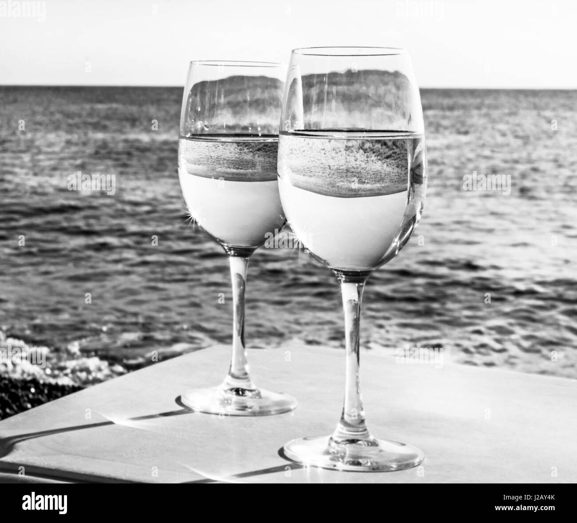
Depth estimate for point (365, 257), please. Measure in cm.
65.7 cm
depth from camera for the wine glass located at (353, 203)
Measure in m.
0.636 m
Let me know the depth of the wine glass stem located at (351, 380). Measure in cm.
67.1 cm
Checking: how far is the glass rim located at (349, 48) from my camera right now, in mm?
655 mm
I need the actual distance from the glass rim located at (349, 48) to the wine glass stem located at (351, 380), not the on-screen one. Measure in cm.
17.2 cm
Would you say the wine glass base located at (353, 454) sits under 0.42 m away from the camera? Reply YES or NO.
NO
